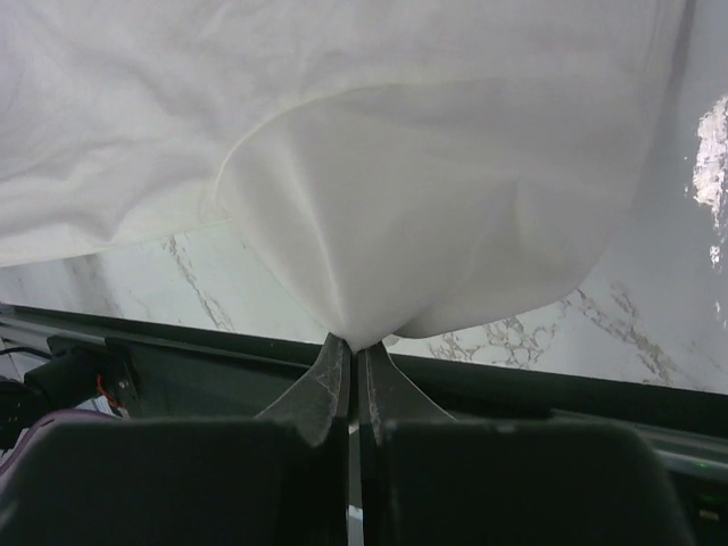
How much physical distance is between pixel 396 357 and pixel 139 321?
0.305 m

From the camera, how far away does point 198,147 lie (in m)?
0.306

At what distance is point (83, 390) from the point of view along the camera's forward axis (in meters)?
0.514

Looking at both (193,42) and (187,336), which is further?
(187,336)

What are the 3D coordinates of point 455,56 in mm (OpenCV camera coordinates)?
(43, -100, 202)

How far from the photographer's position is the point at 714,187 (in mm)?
171

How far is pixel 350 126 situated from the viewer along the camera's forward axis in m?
0.216

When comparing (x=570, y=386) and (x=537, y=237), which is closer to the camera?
(x=537, y=237)

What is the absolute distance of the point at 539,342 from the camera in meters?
0.234

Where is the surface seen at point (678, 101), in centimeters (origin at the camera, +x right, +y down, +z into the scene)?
(12.1, -6.6, 16.8)

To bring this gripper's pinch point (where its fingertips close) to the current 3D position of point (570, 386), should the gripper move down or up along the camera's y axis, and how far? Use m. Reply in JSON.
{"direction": "down", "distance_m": 0.039}

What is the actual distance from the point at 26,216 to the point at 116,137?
13.7 centimetres

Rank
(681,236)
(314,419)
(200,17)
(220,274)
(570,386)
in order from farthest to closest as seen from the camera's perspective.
(220,274) → (200,17) → (570,386) → (681,236) → (314,419)

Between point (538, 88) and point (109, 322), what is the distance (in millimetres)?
498

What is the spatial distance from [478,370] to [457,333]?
25mm

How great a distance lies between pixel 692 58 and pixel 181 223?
0.324 m

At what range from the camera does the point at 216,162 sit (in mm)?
300

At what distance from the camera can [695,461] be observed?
8.36 inches

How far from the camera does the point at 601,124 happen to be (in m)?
0.182

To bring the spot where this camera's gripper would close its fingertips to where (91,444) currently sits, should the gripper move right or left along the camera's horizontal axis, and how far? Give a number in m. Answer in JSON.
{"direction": "left", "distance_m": 0.018}

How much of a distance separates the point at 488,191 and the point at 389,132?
0.182ft

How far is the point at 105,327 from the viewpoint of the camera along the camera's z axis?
515mm

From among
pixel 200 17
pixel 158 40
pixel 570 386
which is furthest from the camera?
pixel 158 40

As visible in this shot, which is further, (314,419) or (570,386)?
(570,386)

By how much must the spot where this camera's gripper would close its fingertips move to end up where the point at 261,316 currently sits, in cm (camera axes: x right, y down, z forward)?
(-7.8, 1.3, 20.1)

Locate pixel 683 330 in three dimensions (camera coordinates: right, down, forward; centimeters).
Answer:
(14.2, 2.5, 19.5)

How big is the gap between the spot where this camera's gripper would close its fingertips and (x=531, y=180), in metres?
0.107
